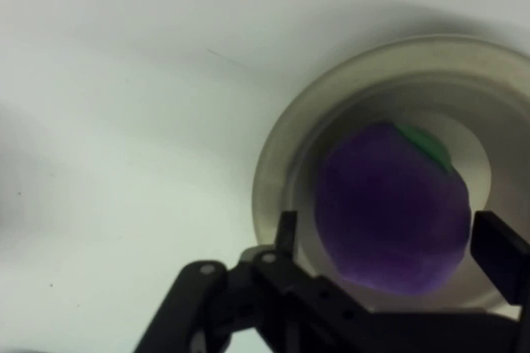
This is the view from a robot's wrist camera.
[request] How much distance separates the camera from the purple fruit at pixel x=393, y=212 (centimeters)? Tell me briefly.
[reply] Estimated at 14.9 centimeters.
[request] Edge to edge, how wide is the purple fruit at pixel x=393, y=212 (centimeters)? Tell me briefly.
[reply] About 7.0 centimeters, judging by the image.
